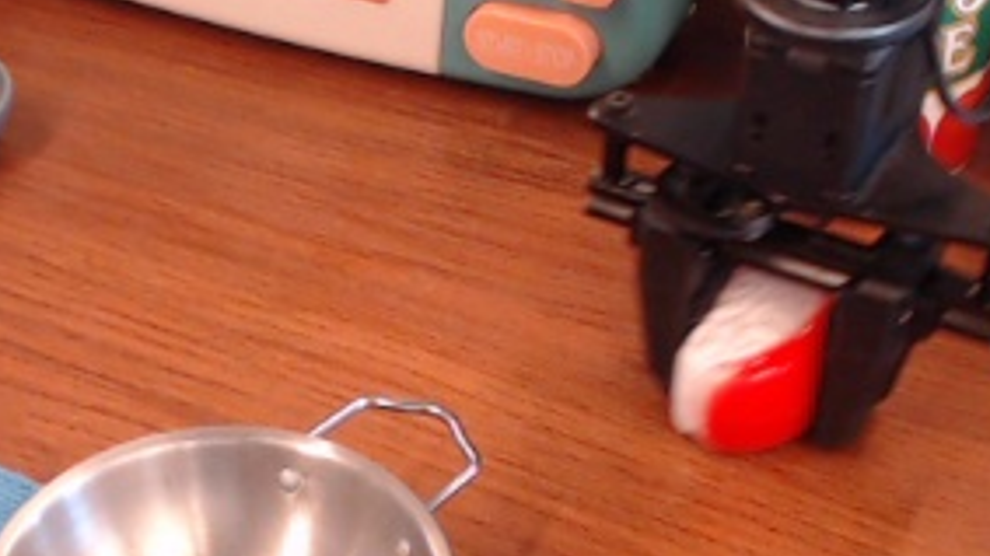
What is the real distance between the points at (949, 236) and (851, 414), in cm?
5.1
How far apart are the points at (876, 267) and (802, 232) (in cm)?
2.3
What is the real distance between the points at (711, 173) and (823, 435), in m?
0.07
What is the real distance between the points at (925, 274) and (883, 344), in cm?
1.8
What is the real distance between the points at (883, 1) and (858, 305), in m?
0.07
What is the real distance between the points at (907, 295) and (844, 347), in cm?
2.0
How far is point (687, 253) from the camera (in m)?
0.48
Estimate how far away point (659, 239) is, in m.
0.48
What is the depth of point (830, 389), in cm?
48.2
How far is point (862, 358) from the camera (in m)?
0.47
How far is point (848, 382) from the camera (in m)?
0.48
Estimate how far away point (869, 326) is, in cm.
46.5
